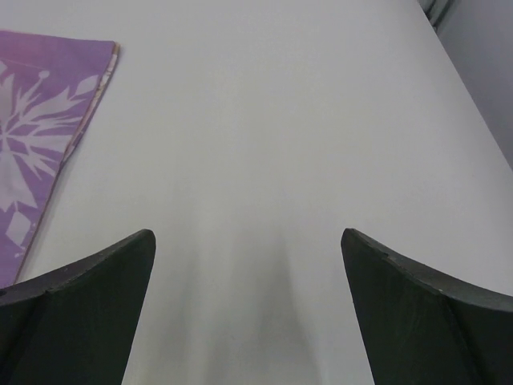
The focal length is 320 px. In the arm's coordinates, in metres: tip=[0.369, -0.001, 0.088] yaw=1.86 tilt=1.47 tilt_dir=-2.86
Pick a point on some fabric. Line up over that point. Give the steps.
Fabric: at (54, 78)
Going straight down, the gripper lands at: (239, 286)
Error right in the picture: about -0.176 m
Error up in the picture: about 0.181 m
Picture right, in the arm's axes = (cos(yaw), sin(yaw)) = (cos(1.86), sin(1.86)) = (-0.285, 0.958)
Picture up, in the arm's axes = (-sin(yaw), cos(yaw)) = (-0.958, -0.285)
Move = error right * picture right + error up * picture up = -0.176 * (-0.285, 0.958) + 0.181 * (-0.958, -0.285) = (-0.123, -0.220) m
Goal = tip + move = (0.369, -0.001) + (-0.123, -0.220) = (0.246, -0.221) m
Length of the move = sqrt((-0.123)^2 + (-0.220)^2) = 0.252 m
Lined up already (within 0.02 m)? 0.252 >= 0.02, so no
